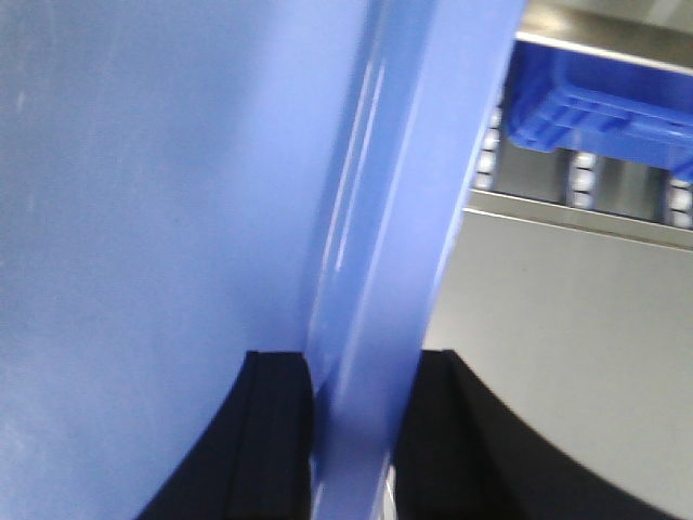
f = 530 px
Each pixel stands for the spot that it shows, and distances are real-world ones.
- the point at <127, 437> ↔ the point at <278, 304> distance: 5.7 cm
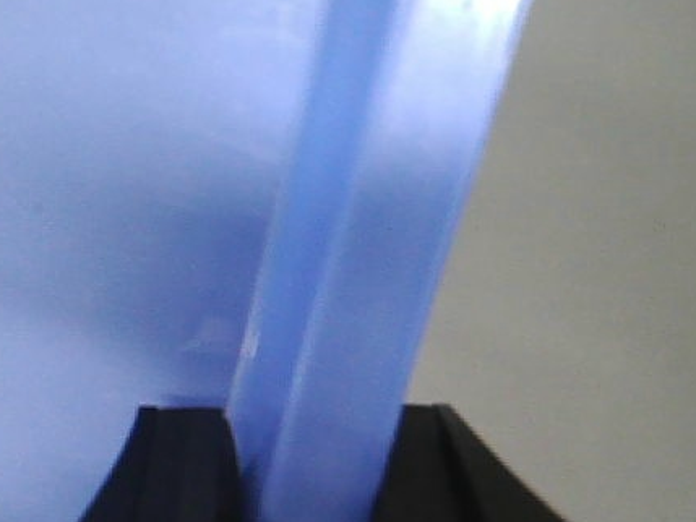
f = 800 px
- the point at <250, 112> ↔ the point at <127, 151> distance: 2.7 cm
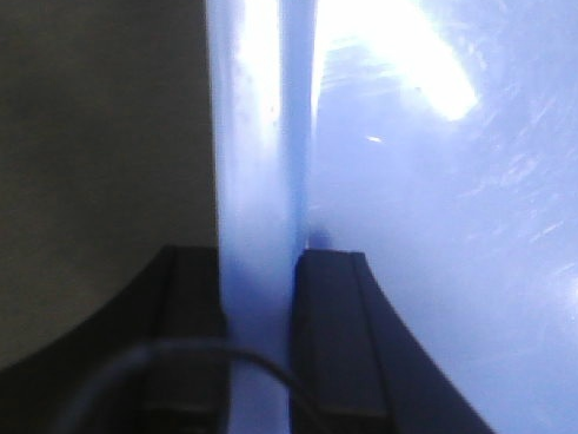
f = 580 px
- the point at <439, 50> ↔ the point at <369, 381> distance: 8.8 cm
